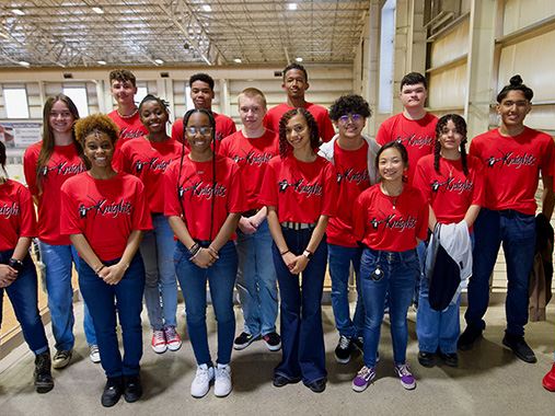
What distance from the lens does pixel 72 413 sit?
2621 mm

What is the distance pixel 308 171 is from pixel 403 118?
39.8 inches

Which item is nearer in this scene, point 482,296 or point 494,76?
point 482,296

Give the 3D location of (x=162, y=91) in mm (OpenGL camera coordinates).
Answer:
(-5804, 5945, -22409)

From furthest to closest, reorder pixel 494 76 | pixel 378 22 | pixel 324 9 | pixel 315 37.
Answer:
pixel 315 37 → pixel 324 9 → pixel 378 22 → pixel 494 76

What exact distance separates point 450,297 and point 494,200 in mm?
692

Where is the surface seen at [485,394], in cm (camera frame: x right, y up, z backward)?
(129, -115, -260)

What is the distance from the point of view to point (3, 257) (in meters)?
2.65

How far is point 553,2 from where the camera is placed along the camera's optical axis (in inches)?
205

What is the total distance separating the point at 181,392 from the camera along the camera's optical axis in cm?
276

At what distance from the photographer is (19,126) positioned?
75.8 feet

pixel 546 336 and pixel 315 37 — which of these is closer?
pixel 546 336

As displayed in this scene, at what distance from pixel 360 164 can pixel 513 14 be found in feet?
17.2

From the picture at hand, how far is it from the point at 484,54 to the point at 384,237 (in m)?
5.63

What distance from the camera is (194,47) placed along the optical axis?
770 inches

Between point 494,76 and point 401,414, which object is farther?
point 494,76

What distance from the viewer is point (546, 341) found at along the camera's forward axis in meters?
3.22

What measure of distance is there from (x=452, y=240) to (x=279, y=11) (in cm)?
1694

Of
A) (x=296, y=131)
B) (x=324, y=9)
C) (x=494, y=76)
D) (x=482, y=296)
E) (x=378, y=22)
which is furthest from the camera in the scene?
(x=324, y=9)

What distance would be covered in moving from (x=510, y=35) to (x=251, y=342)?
5807 mm

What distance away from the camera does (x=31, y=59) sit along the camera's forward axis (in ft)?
86.6

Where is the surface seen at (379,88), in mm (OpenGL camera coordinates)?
(3375, 3949, -14074)

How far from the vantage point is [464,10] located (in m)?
7.71
